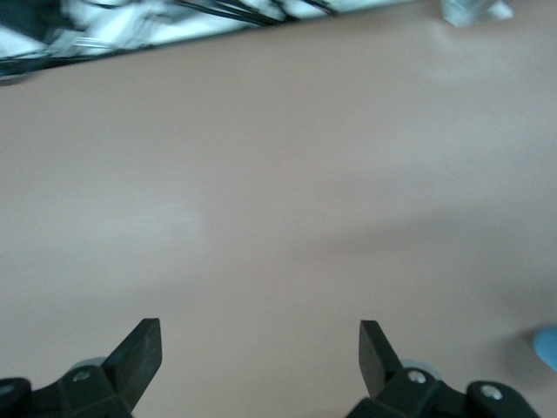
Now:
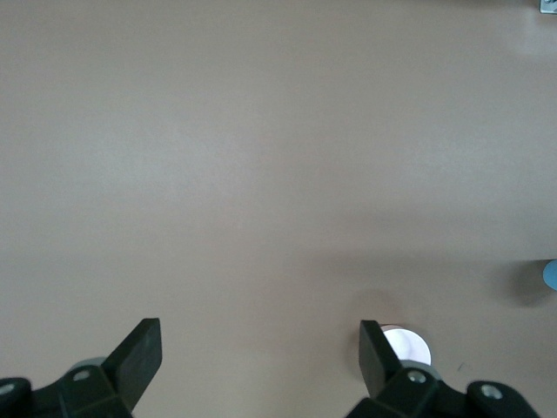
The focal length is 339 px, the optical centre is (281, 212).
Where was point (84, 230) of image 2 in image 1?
out of view
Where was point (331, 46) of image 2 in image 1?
[191, 114]
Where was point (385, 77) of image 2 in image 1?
[270, 137]
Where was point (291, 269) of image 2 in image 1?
[203, 407]
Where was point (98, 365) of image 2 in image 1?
on the gripper
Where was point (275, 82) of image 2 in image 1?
[130, 174]
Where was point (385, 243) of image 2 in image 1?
[317, 349]
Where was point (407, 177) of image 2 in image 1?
[327, 258]
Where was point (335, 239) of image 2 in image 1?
[252, 357]
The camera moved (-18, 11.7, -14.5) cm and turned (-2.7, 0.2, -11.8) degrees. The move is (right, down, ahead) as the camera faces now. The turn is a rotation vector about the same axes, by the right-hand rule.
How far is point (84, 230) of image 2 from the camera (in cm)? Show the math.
Match in image 1: out of view, so can't triangulate
Depth by eye ≈ 62.1 cm
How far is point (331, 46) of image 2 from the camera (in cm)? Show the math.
Match in image 1: (191, 114)
Lens distortion: small
With the camera's turn undone = (191, 114) rotated by (2.7, -0.2, 11.8) degrees = (212, 80)
Disparity in x = 212 − 331 = -119 px
Pixels from centre = 212 − 281 = -69 px
Depth = (focal length × move right − pixels from centre × move ahead) / disparity = (339 × (-18) − (-69) × (-14.5)) / (-119) = (-6102 − 1000.5) / (-119) = -7102.5 / (-119) = 59.7 cm
